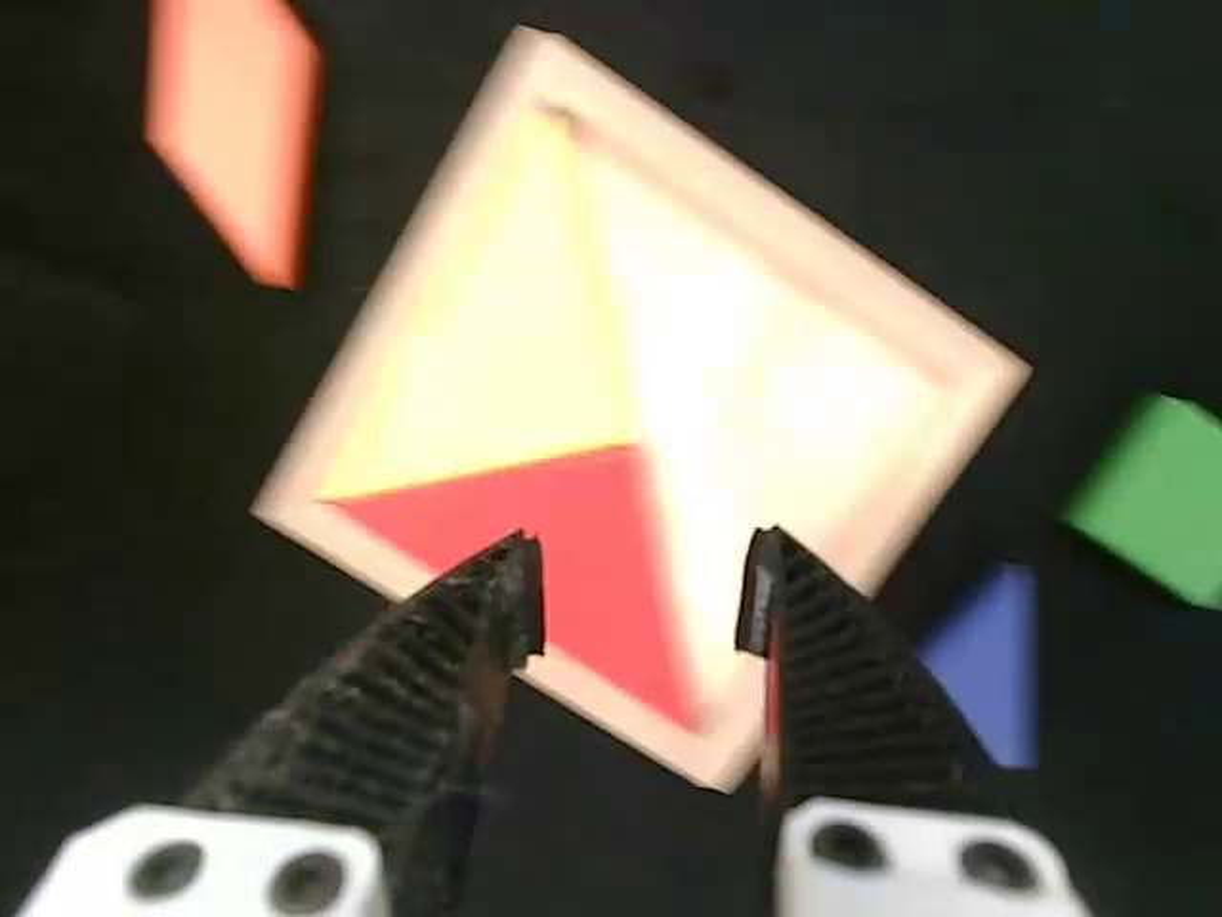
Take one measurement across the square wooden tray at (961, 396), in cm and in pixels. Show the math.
Real size ~ 13.7 cm
Opposite edges: (387, 264), (887, 574)
Size in the image = sqrt((887 - 387)**2 + (574 - 264)**2) = 588 px
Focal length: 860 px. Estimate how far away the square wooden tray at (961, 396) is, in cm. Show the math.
Distance from the camera = focal length * real size / size in the image = 860 * 13.7 / 588 = 20.0 cm
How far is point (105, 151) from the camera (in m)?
0.186
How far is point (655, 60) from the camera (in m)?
0.186
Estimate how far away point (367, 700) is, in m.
0.096
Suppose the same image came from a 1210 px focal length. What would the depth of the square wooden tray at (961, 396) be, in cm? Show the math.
Distance from the camera = focal length * real size / size in the image = 1210 * 13.7 / 588 = 28.2 cm
